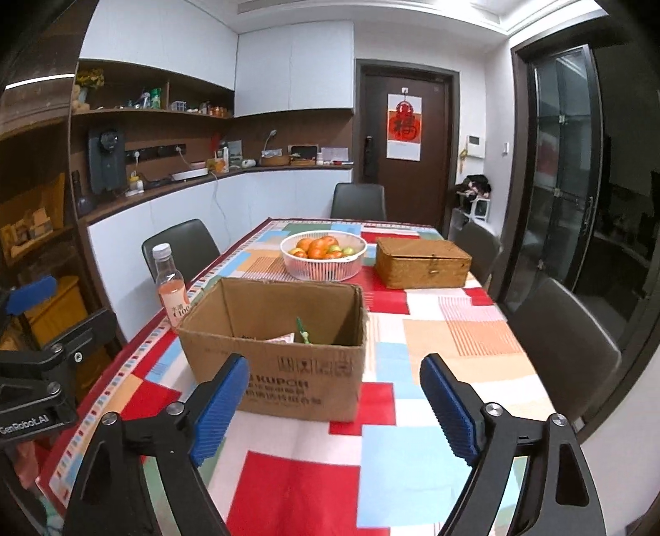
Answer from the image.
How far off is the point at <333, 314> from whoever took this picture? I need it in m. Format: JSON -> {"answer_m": 0.405}
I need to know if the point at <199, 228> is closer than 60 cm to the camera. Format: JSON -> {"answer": false}
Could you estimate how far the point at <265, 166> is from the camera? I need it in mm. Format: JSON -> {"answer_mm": 2089}
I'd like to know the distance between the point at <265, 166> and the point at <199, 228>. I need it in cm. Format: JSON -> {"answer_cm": 125.4}
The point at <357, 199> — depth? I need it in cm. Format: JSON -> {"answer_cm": 182.8}
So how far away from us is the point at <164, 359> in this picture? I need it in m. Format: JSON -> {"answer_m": 0.412}
